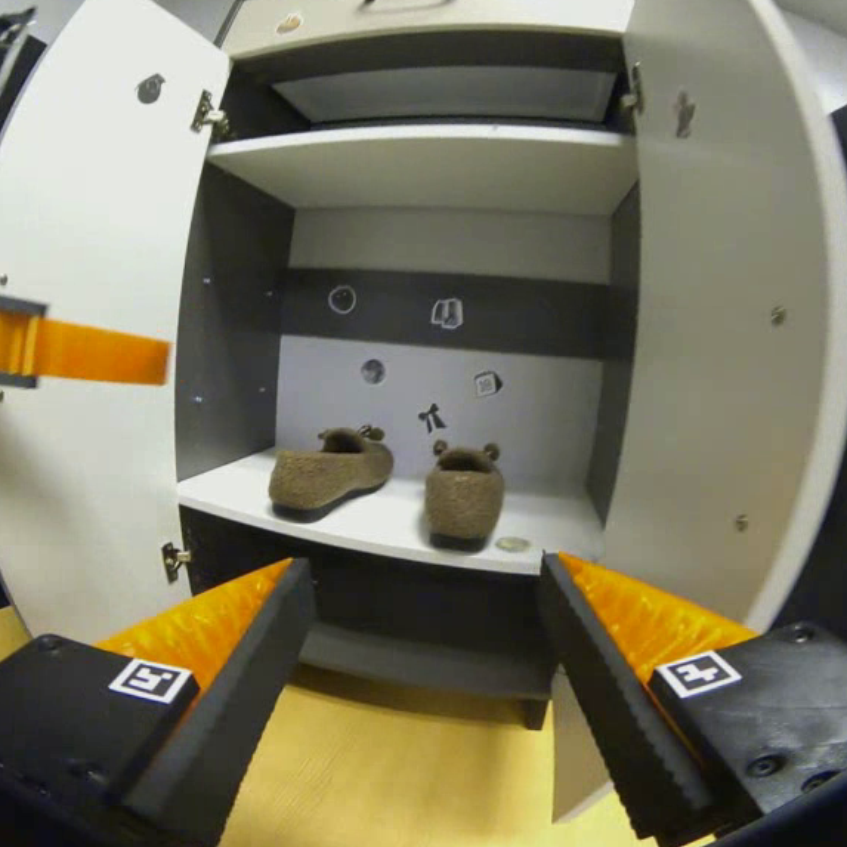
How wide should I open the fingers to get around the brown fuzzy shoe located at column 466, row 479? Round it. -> ~7cm.
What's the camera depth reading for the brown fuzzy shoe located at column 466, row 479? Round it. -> ~40cm.
